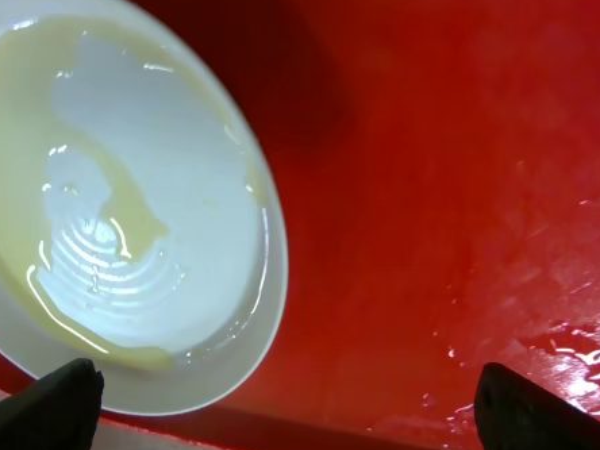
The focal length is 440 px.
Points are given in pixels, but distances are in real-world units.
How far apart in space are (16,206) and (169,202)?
0.276 ft

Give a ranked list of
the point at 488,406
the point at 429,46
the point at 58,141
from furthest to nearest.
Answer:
the point at 58,141, the point at 429,46, the point at 488,406

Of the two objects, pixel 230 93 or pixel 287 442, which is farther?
pixel 287 442

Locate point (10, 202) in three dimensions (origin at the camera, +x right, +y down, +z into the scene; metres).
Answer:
(-0.138, -0.011, 0.202)

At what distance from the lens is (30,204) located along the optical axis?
0.199m

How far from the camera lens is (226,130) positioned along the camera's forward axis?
16.0 cm

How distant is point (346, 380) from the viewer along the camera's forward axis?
0.191 meters

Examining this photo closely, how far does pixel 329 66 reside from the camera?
146mm

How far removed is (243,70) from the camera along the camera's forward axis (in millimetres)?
154

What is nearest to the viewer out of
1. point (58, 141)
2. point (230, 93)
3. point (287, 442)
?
point (230, 93)

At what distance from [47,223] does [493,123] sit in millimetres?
192

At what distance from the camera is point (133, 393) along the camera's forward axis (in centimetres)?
20.9

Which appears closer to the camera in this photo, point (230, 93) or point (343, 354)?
point (230, 93)

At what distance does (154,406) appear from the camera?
202mm

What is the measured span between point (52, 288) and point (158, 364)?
66 millimetres

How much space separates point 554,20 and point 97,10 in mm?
145

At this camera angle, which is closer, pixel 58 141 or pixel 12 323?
pixel 58 141

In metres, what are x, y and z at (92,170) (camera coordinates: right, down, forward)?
(-0.088, -0.023, 0.182)

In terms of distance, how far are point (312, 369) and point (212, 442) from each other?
67 mm

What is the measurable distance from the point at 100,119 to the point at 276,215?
81mm

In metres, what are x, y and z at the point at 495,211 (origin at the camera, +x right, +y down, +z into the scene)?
(0.065, -0.005, 0.149)

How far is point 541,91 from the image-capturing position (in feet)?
0.435

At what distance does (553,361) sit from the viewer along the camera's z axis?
6.44 inches
